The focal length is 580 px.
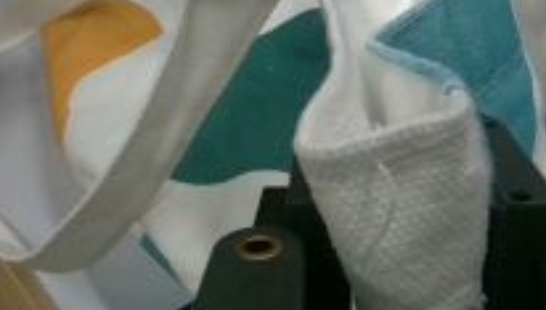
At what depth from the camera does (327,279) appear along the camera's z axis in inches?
3.21

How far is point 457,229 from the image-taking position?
7.4 centimetres

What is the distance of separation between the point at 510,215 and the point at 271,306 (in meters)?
0.03

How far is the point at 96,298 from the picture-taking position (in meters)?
0.24

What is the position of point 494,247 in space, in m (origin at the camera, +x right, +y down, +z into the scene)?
(0.029, 0.012, 0.074)

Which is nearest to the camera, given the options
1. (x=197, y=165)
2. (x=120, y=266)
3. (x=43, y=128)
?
(x=197, y=165)

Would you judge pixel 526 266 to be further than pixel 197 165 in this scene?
No

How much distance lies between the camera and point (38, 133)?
0.971 ft

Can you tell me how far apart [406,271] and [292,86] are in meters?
0.15

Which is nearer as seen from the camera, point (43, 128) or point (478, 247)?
point (478, 247)

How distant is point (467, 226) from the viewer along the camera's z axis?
74 mm

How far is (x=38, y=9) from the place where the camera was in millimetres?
304

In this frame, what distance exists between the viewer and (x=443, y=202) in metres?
0.07

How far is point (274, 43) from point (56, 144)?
0.13 m

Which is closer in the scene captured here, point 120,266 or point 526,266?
point 526,266

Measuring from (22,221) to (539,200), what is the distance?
0.24 metres

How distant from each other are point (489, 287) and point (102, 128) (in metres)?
0.22

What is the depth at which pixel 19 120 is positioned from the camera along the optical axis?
0.30 metres

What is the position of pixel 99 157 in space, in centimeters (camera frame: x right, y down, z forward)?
(-7.4, 0.1, 26.2)

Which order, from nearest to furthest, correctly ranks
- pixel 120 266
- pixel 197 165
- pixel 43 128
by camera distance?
1. pixel 197 165
2. pixel 120 266
3. pixel 43 128

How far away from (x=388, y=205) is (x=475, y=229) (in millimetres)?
12

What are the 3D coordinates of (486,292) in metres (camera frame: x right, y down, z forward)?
(0.029, 0.019, 0.077)

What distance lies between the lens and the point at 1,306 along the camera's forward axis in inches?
9.91
